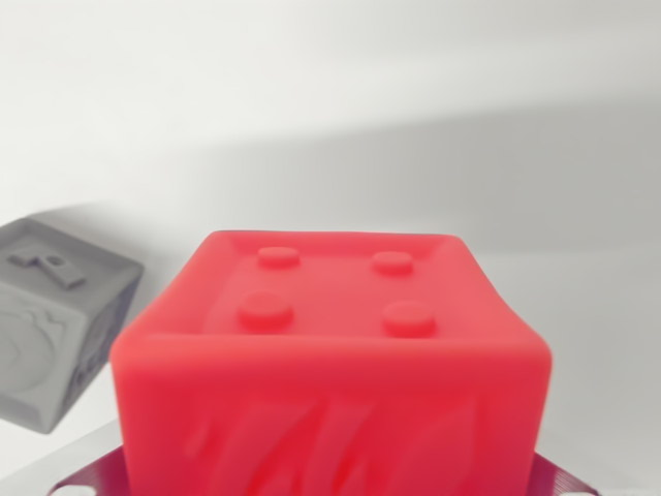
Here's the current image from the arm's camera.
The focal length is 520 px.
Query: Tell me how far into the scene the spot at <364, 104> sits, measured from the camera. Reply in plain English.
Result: It's about 211 millimetres away.
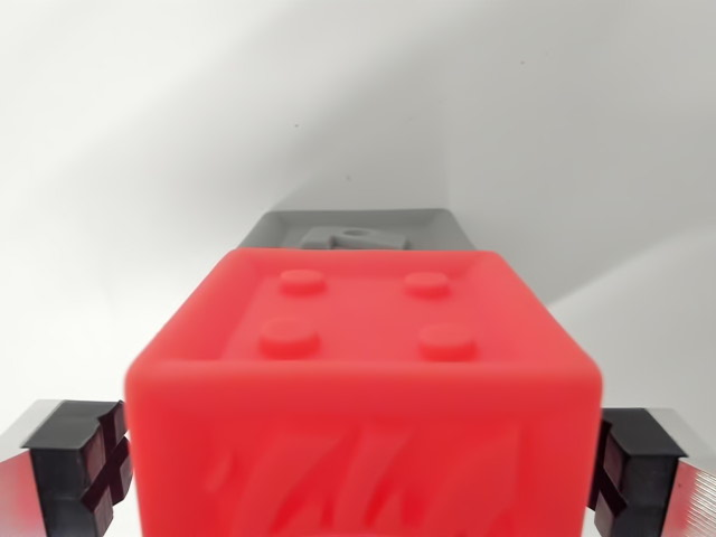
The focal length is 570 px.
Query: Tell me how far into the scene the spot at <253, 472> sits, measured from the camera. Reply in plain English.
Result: It's about 67 millimetres away.
